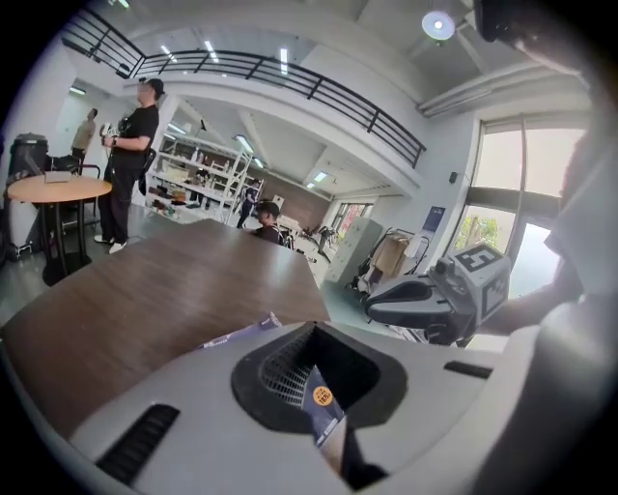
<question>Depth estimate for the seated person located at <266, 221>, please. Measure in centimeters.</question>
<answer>roughly 142.8 centimeters</answer>
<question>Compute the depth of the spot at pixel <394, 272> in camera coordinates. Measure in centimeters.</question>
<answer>roughly 239.5 centimeters</answer>
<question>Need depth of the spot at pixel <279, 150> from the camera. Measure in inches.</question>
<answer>roughly 153.8 inches</answer>
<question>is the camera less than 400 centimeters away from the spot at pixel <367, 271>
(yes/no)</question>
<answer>yes</answer>
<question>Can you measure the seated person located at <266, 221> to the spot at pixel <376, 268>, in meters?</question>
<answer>roughly 2.105 meters</answer>
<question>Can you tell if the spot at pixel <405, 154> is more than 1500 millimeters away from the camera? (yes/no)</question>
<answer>yes</answer>
